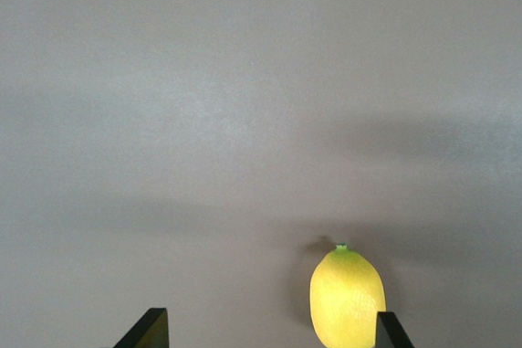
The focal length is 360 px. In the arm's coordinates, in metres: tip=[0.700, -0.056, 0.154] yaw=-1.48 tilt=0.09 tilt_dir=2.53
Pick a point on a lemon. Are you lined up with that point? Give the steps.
Lemon: at (348, 296)
Spot straight below the gripper: (293, 235)
Gap right in the image ≈ 0.044 m
Gap up in the image ≈ -0.034 m
Image right, in the arm's axes = (cos(yaw), sin(yaw)) = (cos(-1.48), sin(-1.48)) = (0.091, -0.996)
Image up, in the arm's axes = (-sin(yaw), cos(yaw)) = (0.996, 0.091)
Move = gap right × image right + gap up × image up = 0.044 × (0.091, -0.996) + (-0.034) × (0.996, 0.091) = (-0.030, -0.047) m
Goal = tip + move = (0.700, -0.056) + (-0.030, -0.047) = (0.670, -0.103) m
Distance to move = √((-0.030)² + (-0.047)²) = 0.056 m
Lined up (within 0.02 m)? 0.056 ≥ 0.02, so no
